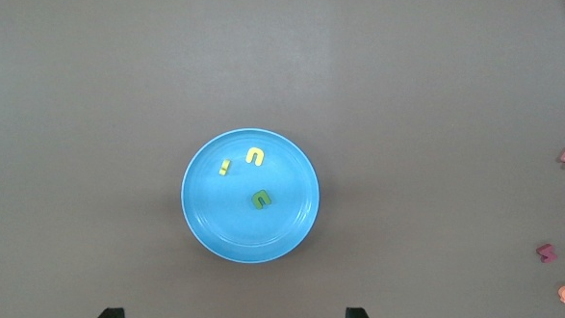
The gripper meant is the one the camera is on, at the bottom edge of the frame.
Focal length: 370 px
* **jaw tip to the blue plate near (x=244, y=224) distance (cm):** 40
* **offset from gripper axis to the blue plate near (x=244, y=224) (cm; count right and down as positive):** [-1, 5]
